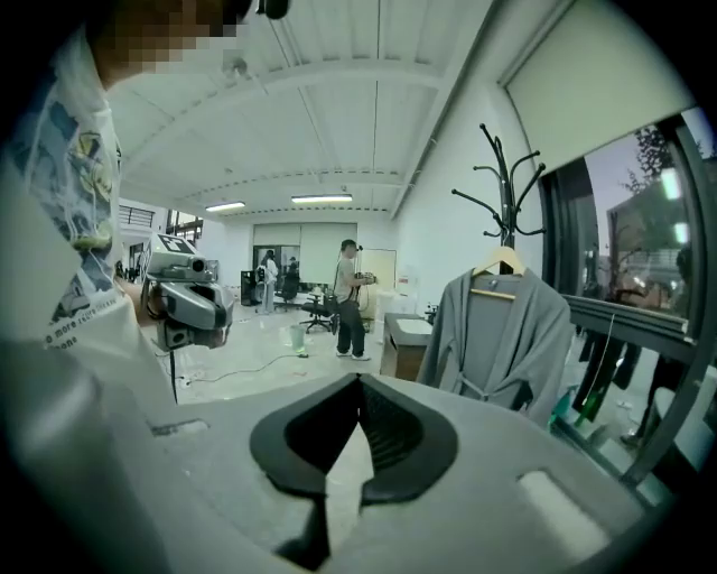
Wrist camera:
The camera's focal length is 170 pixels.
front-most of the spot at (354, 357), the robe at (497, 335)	the robe at (497, 335)
